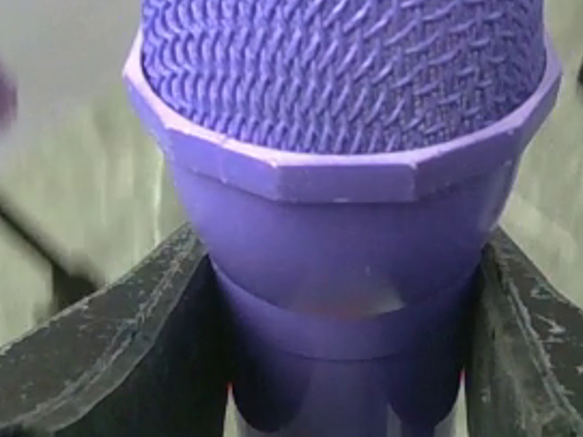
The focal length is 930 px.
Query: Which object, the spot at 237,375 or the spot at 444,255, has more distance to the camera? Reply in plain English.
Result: The spot at 237,375.
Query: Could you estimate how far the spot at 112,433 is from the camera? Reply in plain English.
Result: Roughly 3.2 in.
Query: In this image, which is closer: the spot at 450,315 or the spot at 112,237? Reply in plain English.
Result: Going with the spot at 450,315.
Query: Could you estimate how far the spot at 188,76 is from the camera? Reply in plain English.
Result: It's about 3.7 in away.
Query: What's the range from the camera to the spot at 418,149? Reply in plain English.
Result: 3.6 in or so.
